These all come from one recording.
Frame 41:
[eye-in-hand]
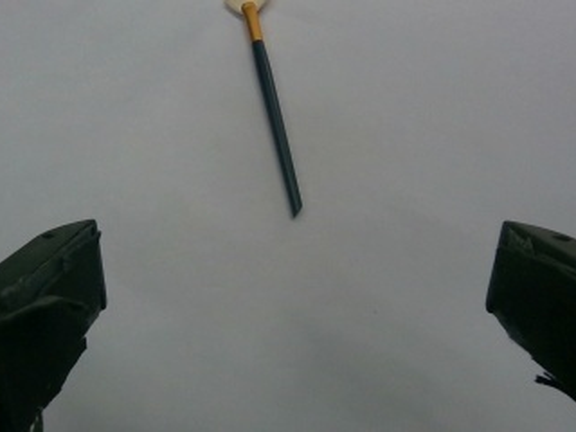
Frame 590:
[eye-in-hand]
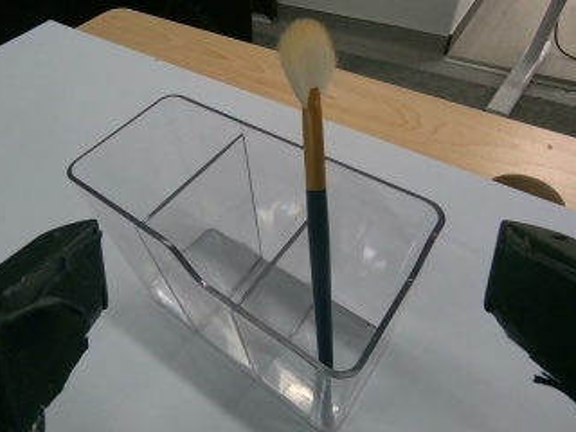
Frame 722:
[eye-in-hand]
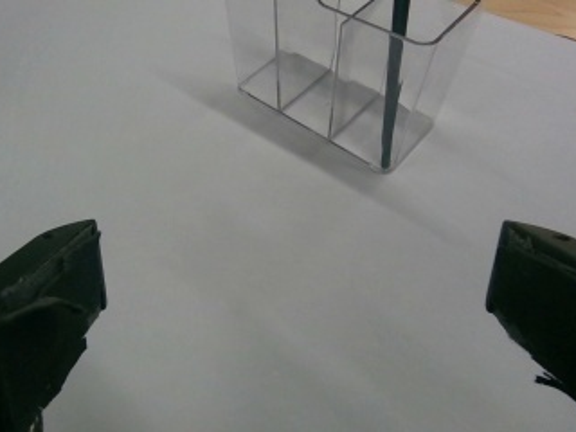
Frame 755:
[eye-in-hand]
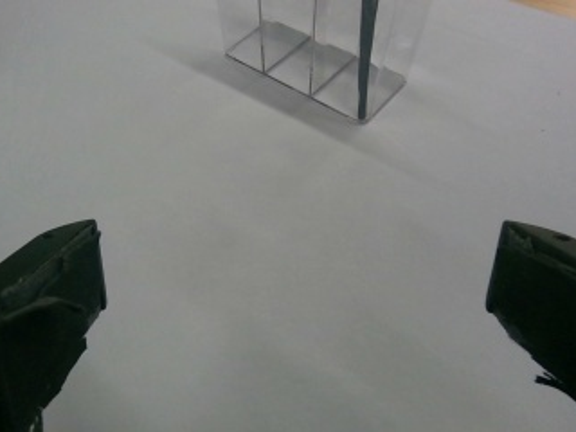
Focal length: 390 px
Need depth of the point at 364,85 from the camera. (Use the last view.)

0.23 metres

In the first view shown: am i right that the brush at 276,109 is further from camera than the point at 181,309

Yes

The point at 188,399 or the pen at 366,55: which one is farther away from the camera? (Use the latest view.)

The pen at 366,55

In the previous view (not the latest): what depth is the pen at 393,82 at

0.18 metres

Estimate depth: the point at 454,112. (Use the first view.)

0.20 metres

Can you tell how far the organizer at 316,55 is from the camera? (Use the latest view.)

0.24 metres

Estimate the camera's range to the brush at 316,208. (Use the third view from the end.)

0.14 metres

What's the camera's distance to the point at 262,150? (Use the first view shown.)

0.19 metres

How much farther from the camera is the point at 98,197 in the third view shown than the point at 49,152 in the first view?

0.04 metres

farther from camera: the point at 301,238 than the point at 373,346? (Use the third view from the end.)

Yes

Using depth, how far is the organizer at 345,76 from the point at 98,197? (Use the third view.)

0.16 metres

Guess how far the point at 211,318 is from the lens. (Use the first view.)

0.16 metres

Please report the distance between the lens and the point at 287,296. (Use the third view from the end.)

0.21 metres

